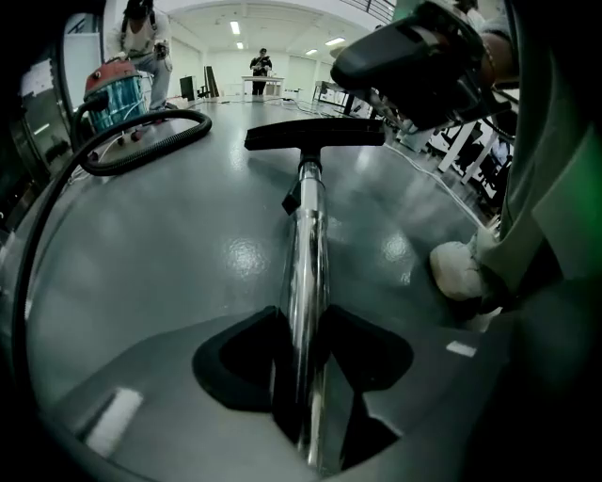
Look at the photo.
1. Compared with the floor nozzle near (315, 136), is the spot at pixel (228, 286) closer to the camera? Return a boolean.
true
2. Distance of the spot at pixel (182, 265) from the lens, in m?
0.121 m
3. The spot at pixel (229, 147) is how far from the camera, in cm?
28.7 cm
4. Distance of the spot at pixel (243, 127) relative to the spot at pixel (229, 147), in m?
0.201 m
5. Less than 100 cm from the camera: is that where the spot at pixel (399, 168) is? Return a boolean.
true
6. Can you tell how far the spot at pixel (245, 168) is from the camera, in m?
0.236 m
